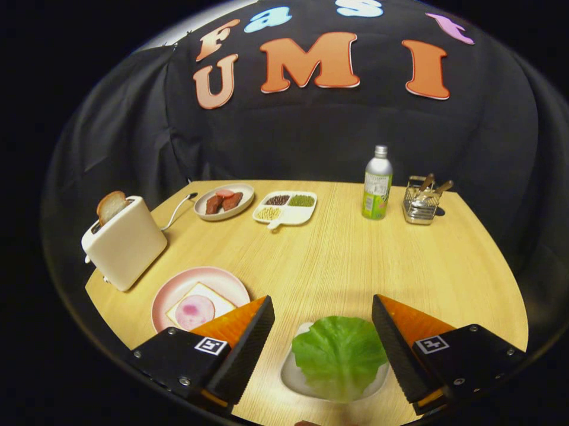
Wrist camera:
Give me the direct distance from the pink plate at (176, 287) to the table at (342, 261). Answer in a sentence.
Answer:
The direct distance between the pink plate at (176, 287) and the table at (342, 261) works out to 32.2 cm.
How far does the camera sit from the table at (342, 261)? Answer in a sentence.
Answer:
Measured from the camera, the table at (342, 261) is 33.3 cm away.
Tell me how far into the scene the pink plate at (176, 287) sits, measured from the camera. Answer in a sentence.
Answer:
The camera sees the pink plate at (176, 287) at a depth of 30.2 cm.
